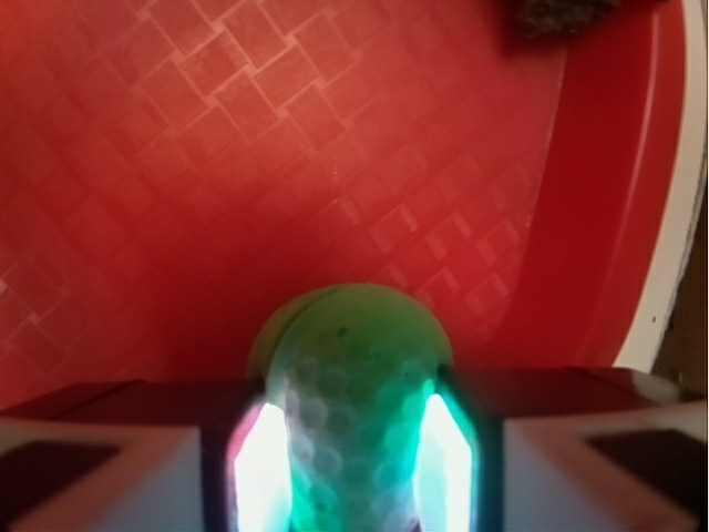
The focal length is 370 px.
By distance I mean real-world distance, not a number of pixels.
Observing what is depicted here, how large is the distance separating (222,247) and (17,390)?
0.165 ft

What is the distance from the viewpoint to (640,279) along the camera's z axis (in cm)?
6.5

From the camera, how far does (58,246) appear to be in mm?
60

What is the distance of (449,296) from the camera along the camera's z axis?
0.077 meters

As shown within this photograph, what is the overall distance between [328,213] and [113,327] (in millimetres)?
45

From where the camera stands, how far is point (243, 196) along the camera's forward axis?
0.064 m

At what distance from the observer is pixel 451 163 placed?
7.0cm

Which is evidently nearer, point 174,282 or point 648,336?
point 174,282

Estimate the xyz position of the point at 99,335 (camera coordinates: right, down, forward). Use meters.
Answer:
(-0.044, 0.012, 0.065)

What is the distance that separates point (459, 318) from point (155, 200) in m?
0.064

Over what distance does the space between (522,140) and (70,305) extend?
9.2cm

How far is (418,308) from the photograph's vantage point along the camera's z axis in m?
0.074

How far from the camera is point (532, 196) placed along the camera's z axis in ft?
0.246

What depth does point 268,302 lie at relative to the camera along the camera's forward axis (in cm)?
7.0

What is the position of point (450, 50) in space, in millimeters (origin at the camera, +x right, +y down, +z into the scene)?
(21, -40, 64)

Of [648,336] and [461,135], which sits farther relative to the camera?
[648,336]

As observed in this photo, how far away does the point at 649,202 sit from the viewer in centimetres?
6.2

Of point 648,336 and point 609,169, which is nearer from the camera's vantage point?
point 609,169

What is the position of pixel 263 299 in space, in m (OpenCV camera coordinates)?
(-0.014, 0.005, 0.069)

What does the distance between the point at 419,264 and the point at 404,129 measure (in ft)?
0.086

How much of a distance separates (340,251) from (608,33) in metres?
0.064
